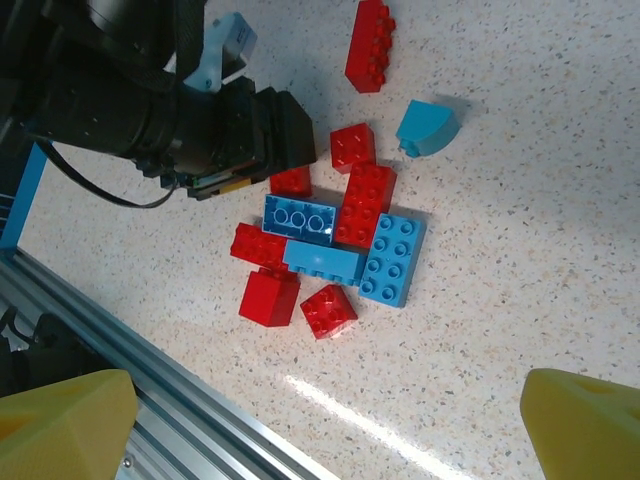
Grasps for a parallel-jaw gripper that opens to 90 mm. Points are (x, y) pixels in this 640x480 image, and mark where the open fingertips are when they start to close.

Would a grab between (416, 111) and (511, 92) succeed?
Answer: No

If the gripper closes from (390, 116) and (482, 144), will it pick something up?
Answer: Yes

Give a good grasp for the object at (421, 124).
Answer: [[394, 161], [470, 113]]

